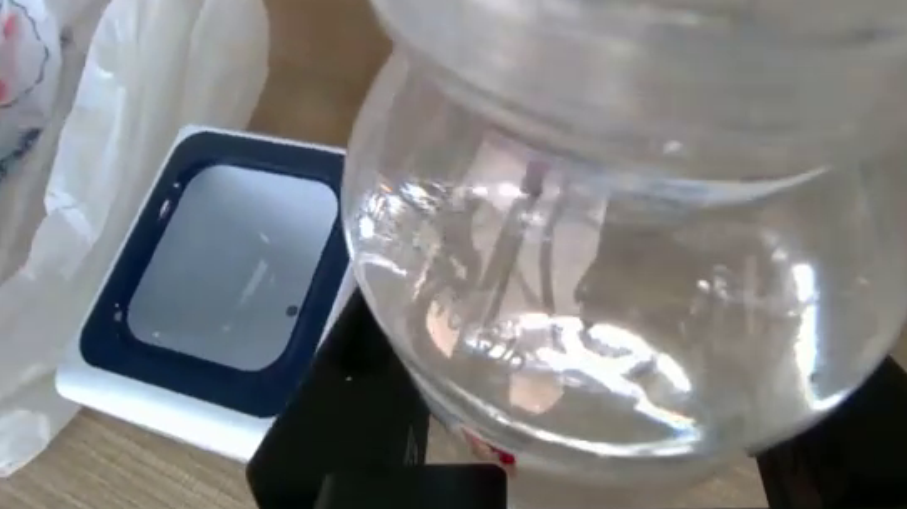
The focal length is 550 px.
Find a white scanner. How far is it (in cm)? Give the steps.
Location: (226, 284)
Edges: (153, 430), (300, 143)
Size in pixels = sqrt((300 - 153)^2 + (430 - 143)^2) = 322 px
True size ≈ 10.3 cm
Distance = focal length * true size / size in pixels = 550 * 10.3 / 322 = 17.6 cm
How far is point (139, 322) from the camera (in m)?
0.177
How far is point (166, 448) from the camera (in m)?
0.214
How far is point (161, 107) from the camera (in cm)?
21.4
